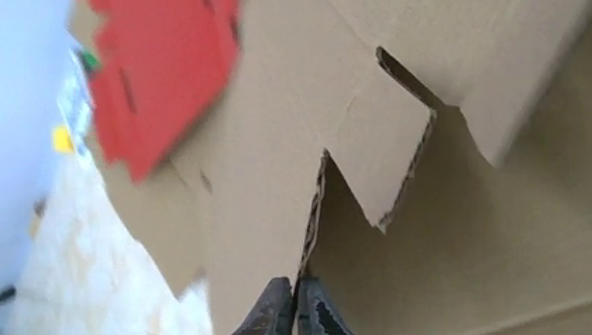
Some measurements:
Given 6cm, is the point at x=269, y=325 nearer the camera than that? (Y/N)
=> N
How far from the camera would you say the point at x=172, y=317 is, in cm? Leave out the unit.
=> 45.6
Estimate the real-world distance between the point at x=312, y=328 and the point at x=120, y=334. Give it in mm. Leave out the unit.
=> 481
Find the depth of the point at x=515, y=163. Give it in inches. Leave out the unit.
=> 8.3
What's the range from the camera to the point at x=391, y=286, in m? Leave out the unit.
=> 0.259
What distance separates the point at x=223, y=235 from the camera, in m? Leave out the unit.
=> 0.353
